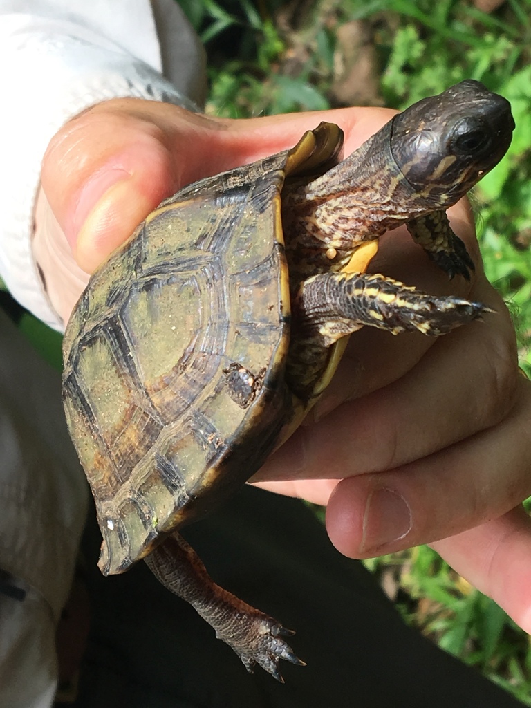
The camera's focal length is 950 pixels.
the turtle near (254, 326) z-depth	18.6 cm
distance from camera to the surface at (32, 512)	22.4 cm
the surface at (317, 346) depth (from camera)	19.7 cm
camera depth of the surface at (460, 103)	18.4 cm
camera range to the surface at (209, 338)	19.1 cm
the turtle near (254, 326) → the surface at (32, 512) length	7.8 cm
